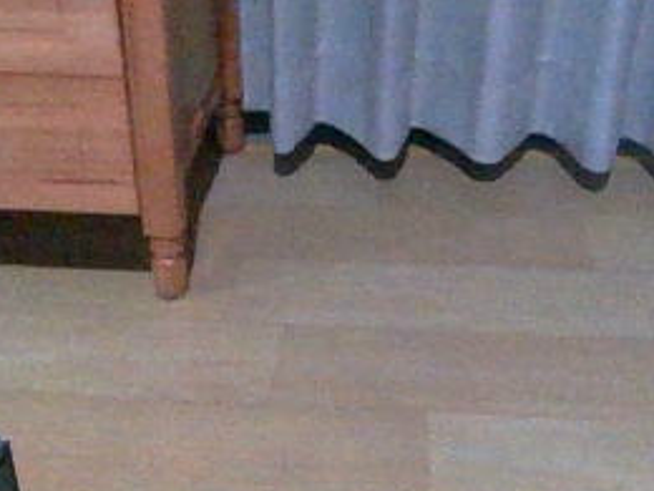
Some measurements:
Depth ordering question: pixel x=237, y=195 in front of pixel x=104, y=139 relative to the camera?
no
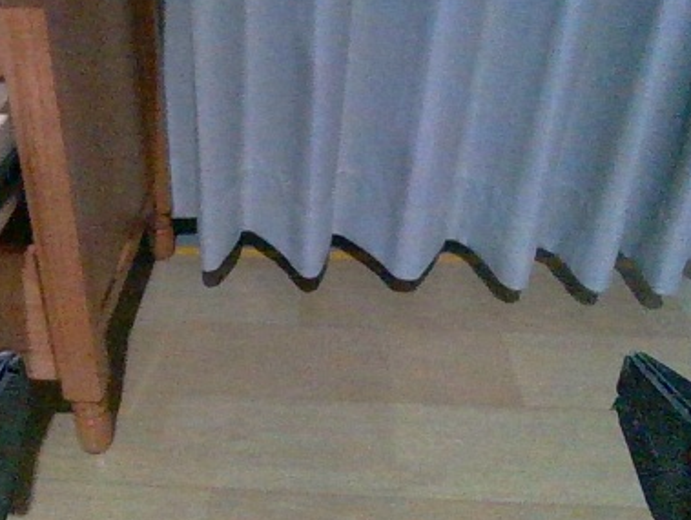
Depth ordering question: pixel x=221, y=254 in front of pixel x=214, y=83 relative to the camera?
no
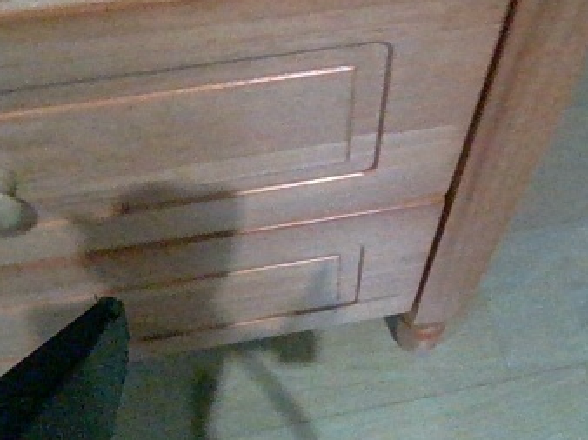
Depth ordering question: the drawer at x=141, y=117 in front of pixel x=42, y=239 relative to the camera?
yes
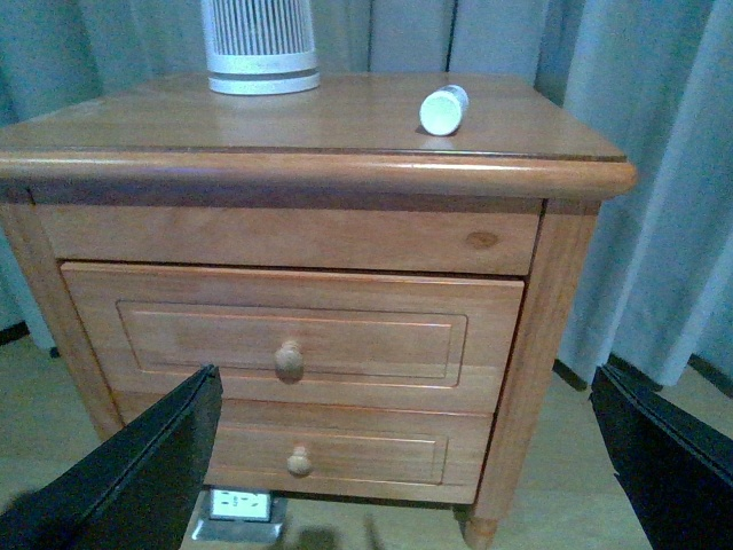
Depth ordering question: pixel x=616, y=392 in front of pixel x=124, y=359 relative to the camera?
yes
